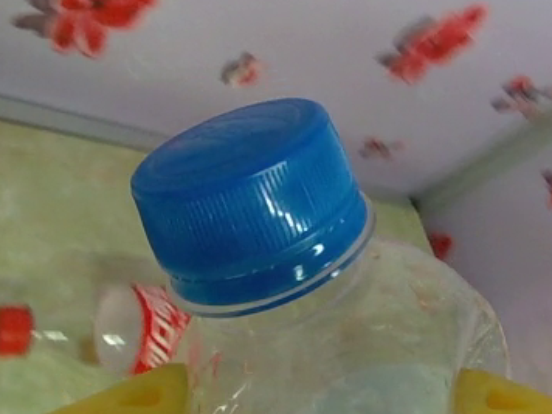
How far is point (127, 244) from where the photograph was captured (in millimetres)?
510

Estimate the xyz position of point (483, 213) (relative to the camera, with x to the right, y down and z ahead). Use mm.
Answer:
(301, 9, 870)

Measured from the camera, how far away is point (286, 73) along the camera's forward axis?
59.1 centimetres

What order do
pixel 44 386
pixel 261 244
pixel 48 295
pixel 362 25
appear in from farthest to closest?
pixel 362 25
pixel 48 295
pixel 44 386
pixel 261 244

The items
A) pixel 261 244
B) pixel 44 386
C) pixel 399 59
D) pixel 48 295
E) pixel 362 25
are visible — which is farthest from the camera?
pixel 399 59

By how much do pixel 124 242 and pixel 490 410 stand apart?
0.458 meters

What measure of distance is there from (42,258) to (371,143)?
0.432 m

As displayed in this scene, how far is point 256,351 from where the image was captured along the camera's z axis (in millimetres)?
80

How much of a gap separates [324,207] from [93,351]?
1.339ft

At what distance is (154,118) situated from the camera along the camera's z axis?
0.598 metres

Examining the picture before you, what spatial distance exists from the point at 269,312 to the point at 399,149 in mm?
736

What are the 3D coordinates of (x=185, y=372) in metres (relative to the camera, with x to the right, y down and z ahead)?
(-0.012, 0.023, 0.087)

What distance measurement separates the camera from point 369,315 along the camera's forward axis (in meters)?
0.081

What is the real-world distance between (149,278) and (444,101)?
412 mm

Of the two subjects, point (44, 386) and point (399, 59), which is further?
point (399, 59)

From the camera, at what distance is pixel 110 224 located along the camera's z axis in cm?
50.8

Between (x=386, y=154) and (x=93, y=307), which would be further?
(x=386, y=154)

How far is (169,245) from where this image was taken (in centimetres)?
7.7

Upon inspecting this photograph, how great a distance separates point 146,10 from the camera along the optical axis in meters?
0.477

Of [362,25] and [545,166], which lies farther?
[545,166]

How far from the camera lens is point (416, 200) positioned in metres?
0.926

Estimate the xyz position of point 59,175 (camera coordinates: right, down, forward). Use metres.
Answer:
(-0.173, -0.025, 0.498)

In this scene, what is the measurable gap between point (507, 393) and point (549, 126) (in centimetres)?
80.3
